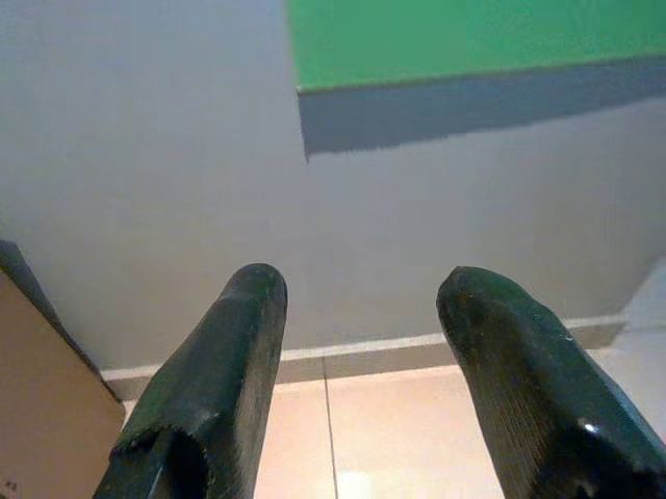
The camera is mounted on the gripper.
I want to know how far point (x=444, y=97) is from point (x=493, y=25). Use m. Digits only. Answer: 0.082
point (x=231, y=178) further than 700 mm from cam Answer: No.
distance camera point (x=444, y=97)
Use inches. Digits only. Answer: 17.8
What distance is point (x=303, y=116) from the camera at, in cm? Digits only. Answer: 45.5
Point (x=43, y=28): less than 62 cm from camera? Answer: Yes.
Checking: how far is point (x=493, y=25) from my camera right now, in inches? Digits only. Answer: 15.5
